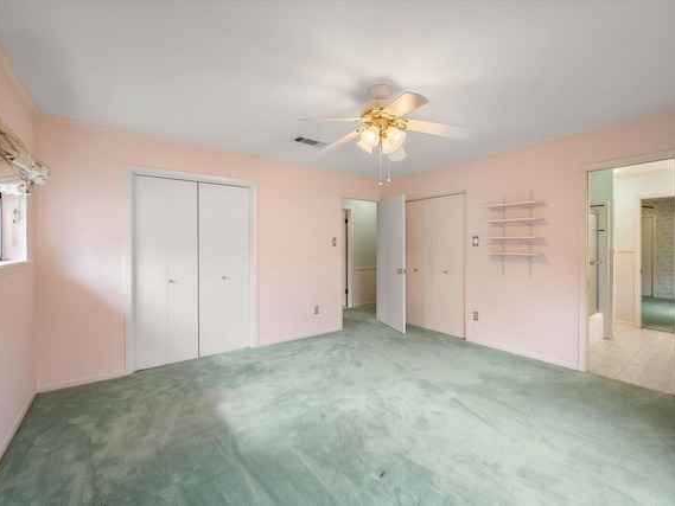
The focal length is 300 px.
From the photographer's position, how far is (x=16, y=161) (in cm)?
194

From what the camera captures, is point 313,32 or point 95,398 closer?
point 313,32

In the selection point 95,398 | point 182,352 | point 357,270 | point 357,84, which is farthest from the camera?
point 357,270

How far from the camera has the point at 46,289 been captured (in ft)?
9.04

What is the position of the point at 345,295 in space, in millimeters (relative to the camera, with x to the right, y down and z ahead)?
(202, 900, 6351)

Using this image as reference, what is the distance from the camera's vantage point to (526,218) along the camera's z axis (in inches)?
128

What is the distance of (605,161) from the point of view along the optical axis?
8.89 ft

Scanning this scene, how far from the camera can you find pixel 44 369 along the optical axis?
109 inches

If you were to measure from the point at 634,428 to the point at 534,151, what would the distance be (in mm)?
2653

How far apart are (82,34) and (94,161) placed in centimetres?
155

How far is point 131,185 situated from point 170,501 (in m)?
2.73

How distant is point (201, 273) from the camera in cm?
353

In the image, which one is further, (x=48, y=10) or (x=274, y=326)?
(x=274, y=326)

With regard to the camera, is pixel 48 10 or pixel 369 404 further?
pixel 369 404

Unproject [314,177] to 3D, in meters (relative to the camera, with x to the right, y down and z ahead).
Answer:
(-0.30, -1.07, 4.27)

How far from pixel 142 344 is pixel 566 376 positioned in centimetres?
420

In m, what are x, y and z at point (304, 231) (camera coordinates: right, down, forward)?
(-0.44, -0.29, 4.21)

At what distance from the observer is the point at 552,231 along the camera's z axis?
10.1ft

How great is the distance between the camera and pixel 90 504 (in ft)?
5.04

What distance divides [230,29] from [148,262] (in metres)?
2.49

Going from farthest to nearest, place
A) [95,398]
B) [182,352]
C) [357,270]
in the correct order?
[357,270] → [182,352] → [95,398]

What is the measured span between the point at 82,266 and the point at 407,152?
11.4 feet

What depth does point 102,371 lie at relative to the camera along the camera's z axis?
117 inches
